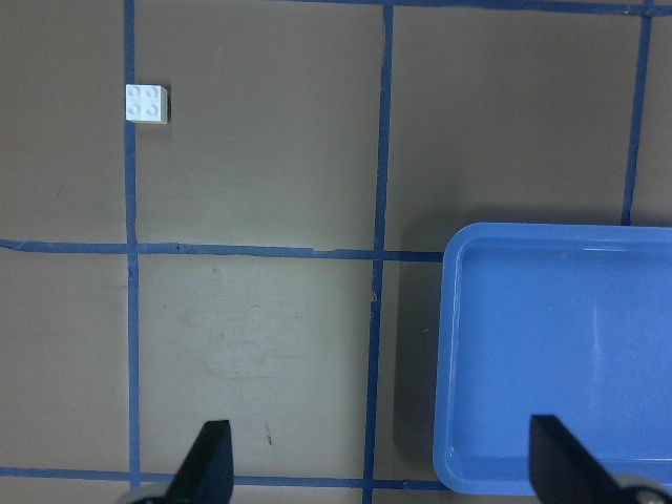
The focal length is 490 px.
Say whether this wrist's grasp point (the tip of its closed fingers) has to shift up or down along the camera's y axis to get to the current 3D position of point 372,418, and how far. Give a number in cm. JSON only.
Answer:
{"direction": "down", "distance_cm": 10.9}

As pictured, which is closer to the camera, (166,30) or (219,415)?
(166,30)

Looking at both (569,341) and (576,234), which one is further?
(569,341)

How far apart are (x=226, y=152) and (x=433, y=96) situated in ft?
0.665

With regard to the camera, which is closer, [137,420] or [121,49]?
[121,49]

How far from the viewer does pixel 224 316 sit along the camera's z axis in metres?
0.481

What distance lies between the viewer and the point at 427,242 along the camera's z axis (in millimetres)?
473

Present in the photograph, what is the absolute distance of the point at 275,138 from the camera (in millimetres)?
462

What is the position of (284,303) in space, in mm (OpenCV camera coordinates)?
(-54, 49, 480)

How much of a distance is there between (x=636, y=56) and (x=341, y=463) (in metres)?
0.488

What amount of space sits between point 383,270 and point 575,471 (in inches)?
14.28

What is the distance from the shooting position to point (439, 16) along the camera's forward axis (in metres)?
0.450

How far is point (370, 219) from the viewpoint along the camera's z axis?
0.471m

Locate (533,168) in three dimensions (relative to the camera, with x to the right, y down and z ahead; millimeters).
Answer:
(187, -82, 466)

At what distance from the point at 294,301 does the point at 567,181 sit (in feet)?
0.945

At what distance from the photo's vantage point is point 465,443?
49.3 cm

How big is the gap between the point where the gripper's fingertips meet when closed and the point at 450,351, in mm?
309

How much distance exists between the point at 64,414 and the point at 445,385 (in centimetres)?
38.1

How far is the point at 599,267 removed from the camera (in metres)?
0.474

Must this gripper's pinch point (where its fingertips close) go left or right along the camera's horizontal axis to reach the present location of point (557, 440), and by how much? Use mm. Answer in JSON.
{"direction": "right", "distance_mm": 45}

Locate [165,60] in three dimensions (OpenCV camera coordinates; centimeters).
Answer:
(-16.2, -18.1, 45.4)

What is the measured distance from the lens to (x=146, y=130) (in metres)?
0.461

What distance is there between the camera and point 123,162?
1.523ft

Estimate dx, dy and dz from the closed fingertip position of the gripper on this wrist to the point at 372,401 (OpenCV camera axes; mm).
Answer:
(21, 91, 330)

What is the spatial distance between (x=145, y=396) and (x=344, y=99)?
35.3cm
